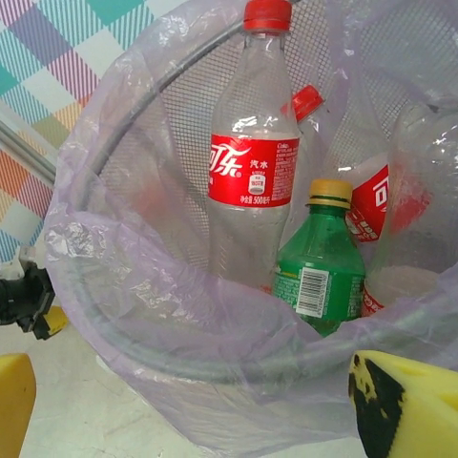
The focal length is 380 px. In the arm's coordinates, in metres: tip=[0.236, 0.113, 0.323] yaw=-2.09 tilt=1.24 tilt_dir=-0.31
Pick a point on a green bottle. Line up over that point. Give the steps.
Green bottle: at (319, 264)
Where the gripper would land: (260, 414)
Gap right in the image ≈ 0.017 m
Gap up in the image ≈ 0.116 m
Image right, in the arm's axes = (cos(yaw), sin(yaw)) = (cos(-2.09), sin(-2.09)) = (-0.496, -0.868)
Image up, in the arm's axes = (-sin(yaw), cos(yaw)) = (0.868, -0.496)
Move = gap right * image right + gap up * image up = 0.017 * (-0.496, -0.868) + 0.116 * (0.868, -0.496) = (0.092, -0.072) m
New position = tip + move = (0.236, 0.113) + (0.092, -0.072) = (0.328, 0.041) m
Distance to move = sqrt(0.092^2 + (-0.072)^2) = 0.117 m
Lined up before moving (within 0.02 m)? 0.117 >= 0.02, so no
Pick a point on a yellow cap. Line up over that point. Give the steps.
Yellow cap: at (334, 193)
Where the gripper would land: (260, 414)
Gap right in the image ≈ 0.043 m
Gap up in the image ≈ 0.163 m
Image right, in the arm's axes = (cos(yaw), sin(yaw)) = (cos(-2.09), sin(-2.09)) = (-0.496, -0.868)
Image up, in the arm's axes = (-sin(yaw), cos(yaw)) = (0.868, -0.496)
Move = gap right * image right + gap up * image up = 0.043 * (-0.496, -0.868) + 0.163 * (0.868, -0.496) = (0.120, -0.118) m
New position = tip + move = (0.236, 0.113) + (0.120, -0.118) = (0.356, -0.005) m
Distance to move = sqrt(0.120^2 + (-0.118)^2) = 0.168 m
Lined up before moving (within 0.02 m)? 0.168 >= 0.02, so no
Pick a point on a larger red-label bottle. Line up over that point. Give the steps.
Larger red-label bottle: at (256, 134)
Where the gripper would land: (260, 414)
Gap right in the image ≈ 0.013 m
Gap up in the image ≈ 0.172 m
Image right, in the arm's axes = (cos(yaw), sin(yaw)) = (cos(-2.09), sin(-2.09)) = (-0.496, -0.868)
Image up, in the arm's axes = (-sin(yaw), cos(yaw)) = (0.868, -0.496)
Move = gap right * image right + gap up * image up = 0.013 * (-0.496, -0.868) + 0.172 * (0.868, -0.496) = (0.143, -0.097) m
New position = tip + move = (0.236, 0.113) + (0.143, -0.097) = (0.379, 0.016) m
Distance to move = sqrt(0.143^2 + (-0.097)^2) = 0.173 m
Lined up before moving (within 0.02 m)? 0.173 >= 0.02, so no
